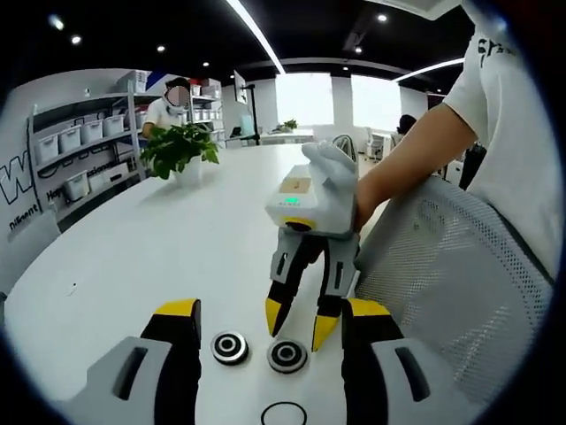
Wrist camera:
Prompt: Are the camera and the surface at (x=361, y=100) less than 1000 centimetres apart? True or false?
Response: true

Prompt: The surface at (x=416, y=219) or the surface at (x=241, y=206): which one is farther away from the camera? Use a full sentence.
Response: Looking at the surface at (x=416, y=219) and the surface at (x=241, y=206), the one further back is the surface at (x=241, y=206).

Prompt: Guess how far the surface at (x=165, y=80) is from the lens. Tell me briefly.
Response: The surface at (x=165, y=80) sits 251 centimetres from the camera.

Prompt: How do the surface at (x=146, y=86) and the surface at (x=320, y=220) compare, which is closer to the camera? Use a full sentence.
Response: Of the surface at (x=320, y=220) and the surface at (x=146, y=86), the one nearer the lens is the surface at (x=320, y=220).

Prompt: For this image, determine the depth of the surface at (x=370, y=162). Use a full sentence.
Response: From where the picture was taken, the surface at (x=370, y=162) is about 435 centimetres away.

Prompt: From the surface at (x=146, y=86), how far is the surface at (x=370, y=162)? Use a full sentence.
Response: The surface at (x=146, y=86) and the surface at (x=370, y=162) are 539 centimetres apart.

